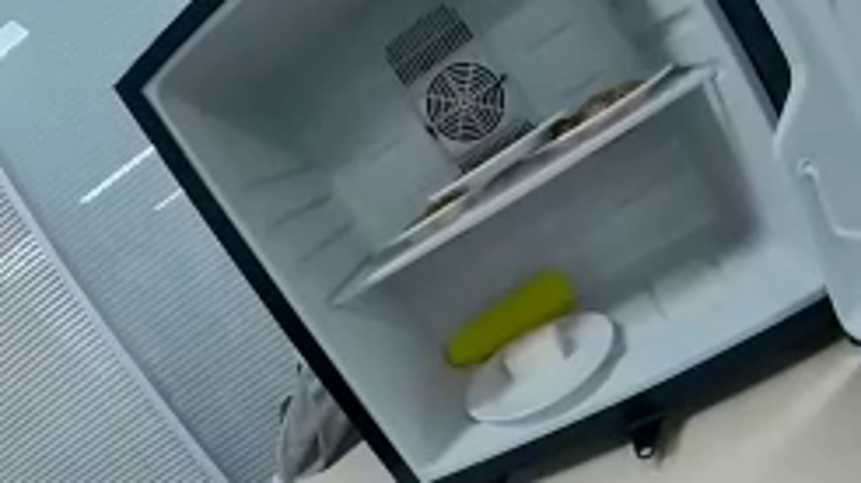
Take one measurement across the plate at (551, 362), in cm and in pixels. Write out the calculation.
Physical size ≈ 15.2 cm
Opposite edges: (471, 415), (614, 328)
Apparent size = sqrt((614 - 471)^2 + (415 - 328)^2) = 167 px
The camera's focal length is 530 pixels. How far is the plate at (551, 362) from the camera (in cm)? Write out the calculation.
Distance = focal length * physical size / apparent size = 530 * 15.2 / 167 = 48.2 cm
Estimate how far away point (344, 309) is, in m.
0.479
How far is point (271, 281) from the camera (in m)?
0.428
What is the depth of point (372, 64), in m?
0.537
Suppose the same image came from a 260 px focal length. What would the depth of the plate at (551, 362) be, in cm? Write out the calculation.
Distance = focal length * physical size / apparent size = 260 * 15.2 / 167 = 23.7 cm
